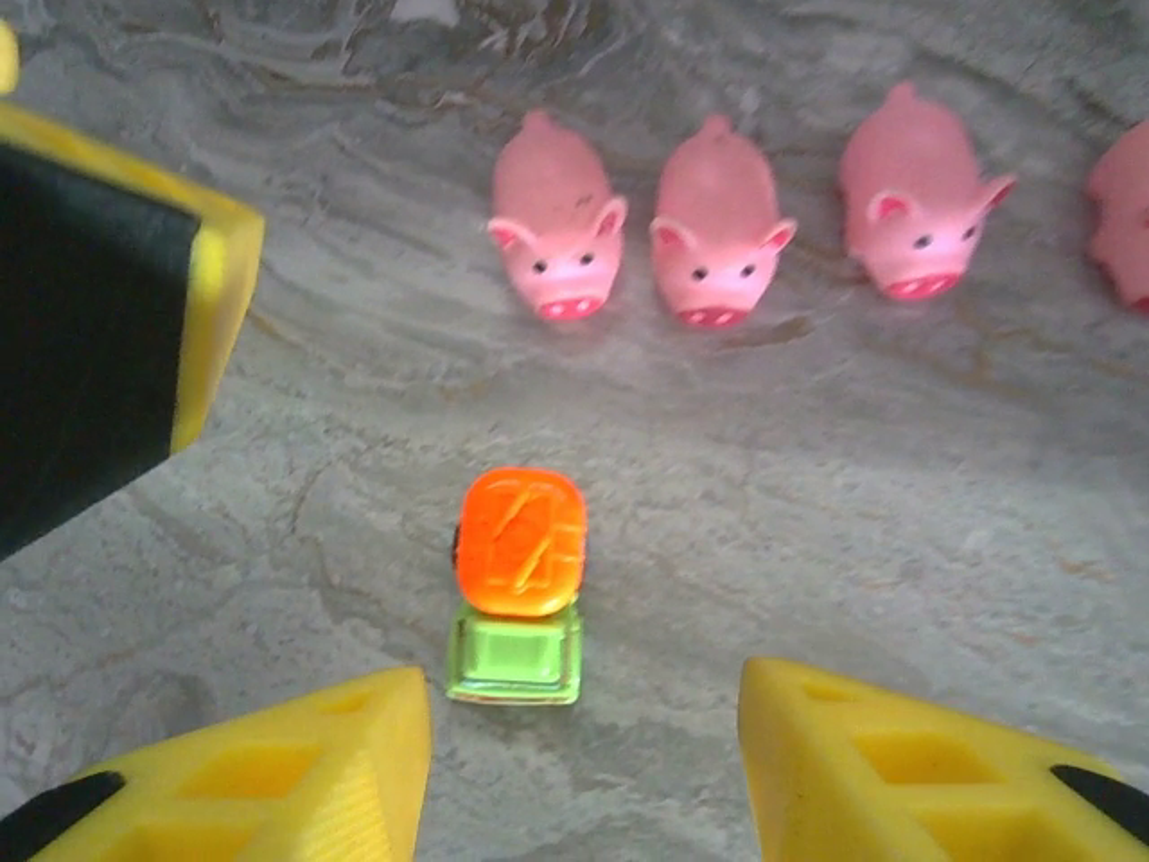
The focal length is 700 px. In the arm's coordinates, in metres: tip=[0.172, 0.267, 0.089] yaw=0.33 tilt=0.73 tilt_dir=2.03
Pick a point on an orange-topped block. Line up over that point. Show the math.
Orange-topped block: at (517, 595)
Where the gripper would land: (619, 668)
Offset right in the picture ≈ -0.017 m
Offset up in the picture ≈ 0.015 m
Picture right, in the arm's axes = (cos(yaw), sin(yaw)) = (cos(0.33), sin(0.33)) = (0.946, 0.324)
Picture up, in the arm's axes = (-sin(yaw), cos(yaw)) = (-0.324, 0.946)
Move = offset right × picture right + offset up × picture up = -0.017 × (0.946, 0.324) + 0.015 × (-0.324, 0.946) = (-0.021, 0.009) m
Goal = tip + move = (0.172, 0.267) + (-0.021, 0.009) = (0.151, 0.276) m
Distance to move = √((-0.021)² + 0.009²) = 0.023 m
Lined up to begin with (within 0.02 m)? 0.023 ≥ 0.02, so no
